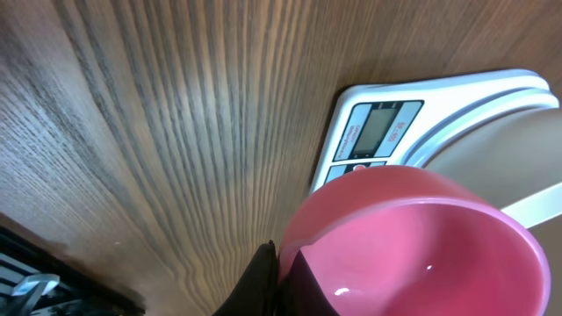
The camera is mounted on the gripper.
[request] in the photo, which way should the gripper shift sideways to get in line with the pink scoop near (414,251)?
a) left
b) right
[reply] b
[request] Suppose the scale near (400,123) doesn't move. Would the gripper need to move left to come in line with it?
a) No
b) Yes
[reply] a
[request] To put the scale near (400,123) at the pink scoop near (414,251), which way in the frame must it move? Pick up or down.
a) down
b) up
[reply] a
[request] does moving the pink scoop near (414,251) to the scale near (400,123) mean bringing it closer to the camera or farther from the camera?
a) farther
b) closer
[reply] a
